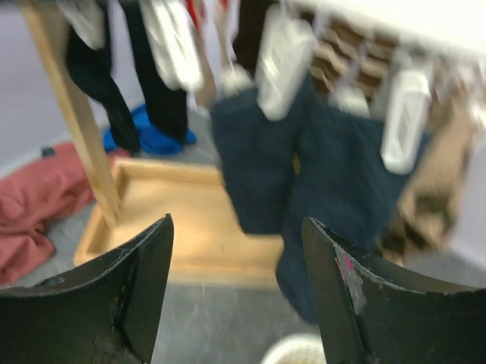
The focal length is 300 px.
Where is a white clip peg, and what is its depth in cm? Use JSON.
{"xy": [289, 42], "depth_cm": 14.7}
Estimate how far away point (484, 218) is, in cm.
58.2
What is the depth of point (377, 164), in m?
0.172
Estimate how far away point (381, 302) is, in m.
0.066
